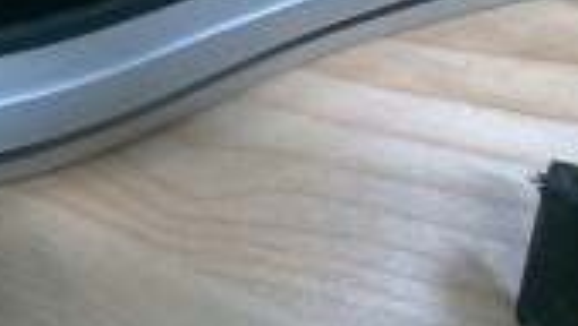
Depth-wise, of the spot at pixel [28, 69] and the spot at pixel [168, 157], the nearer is the spot at pixel [28, 69].
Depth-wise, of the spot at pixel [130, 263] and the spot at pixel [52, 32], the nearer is the spot at pixel [52, 32].
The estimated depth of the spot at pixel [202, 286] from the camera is 4 inches.
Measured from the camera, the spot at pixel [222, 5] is 4 inches away.
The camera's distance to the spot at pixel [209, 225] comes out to 4 inches.
